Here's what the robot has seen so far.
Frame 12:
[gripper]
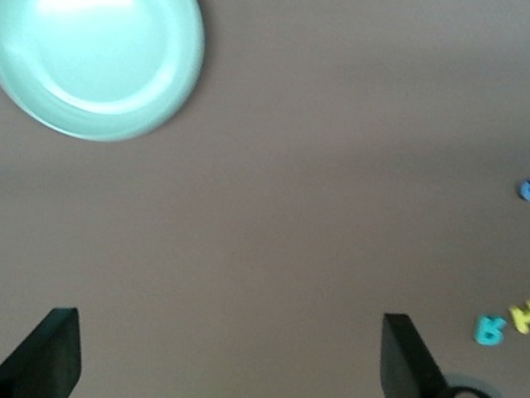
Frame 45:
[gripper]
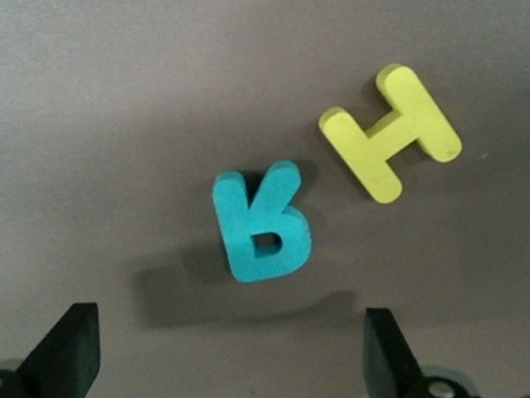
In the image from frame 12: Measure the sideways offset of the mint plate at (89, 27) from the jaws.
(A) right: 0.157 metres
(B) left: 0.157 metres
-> B
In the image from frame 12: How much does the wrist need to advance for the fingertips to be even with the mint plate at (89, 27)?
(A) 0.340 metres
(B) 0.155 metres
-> A
